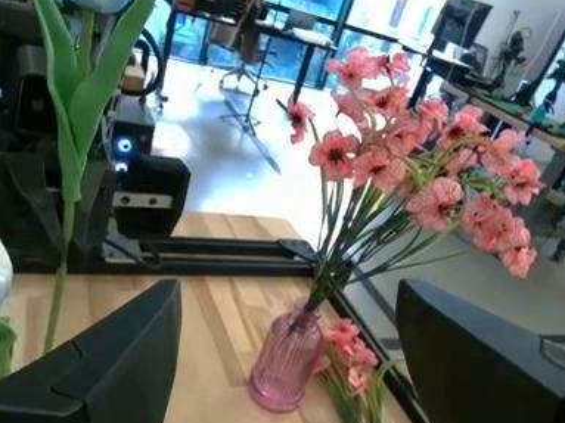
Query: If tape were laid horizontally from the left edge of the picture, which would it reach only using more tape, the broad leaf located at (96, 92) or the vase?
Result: The vase
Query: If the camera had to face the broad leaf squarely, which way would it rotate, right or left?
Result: Left
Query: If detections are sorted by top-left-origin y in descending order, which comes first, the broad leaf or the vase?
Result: The vase
